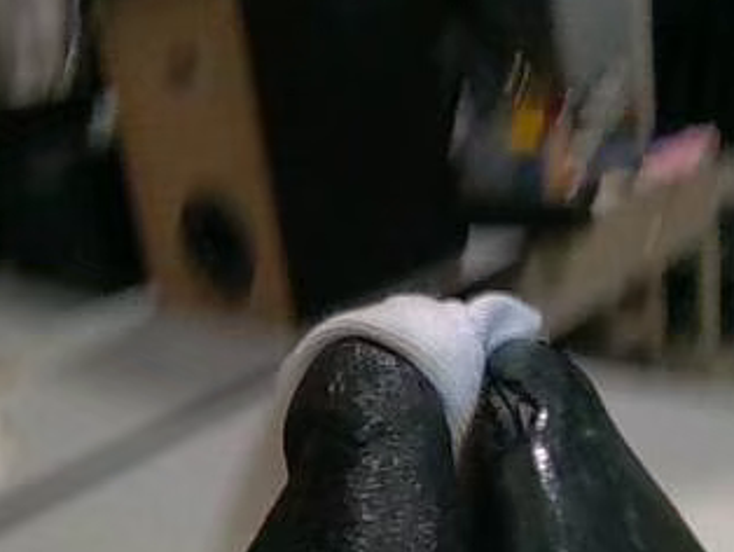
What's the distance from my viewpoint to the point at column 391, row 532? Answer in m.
about 0.062m
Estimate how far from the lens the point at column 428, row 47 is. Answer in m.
about 0.947m
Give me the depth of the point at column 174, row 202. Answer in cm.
about 94.6cm
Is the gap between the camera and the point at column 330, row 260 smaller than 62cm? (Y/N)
N
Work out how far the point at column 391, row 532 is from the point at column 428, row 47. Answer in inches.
about 36.2in
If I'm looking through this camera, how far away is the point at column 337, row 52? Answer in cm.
about 87.0cm
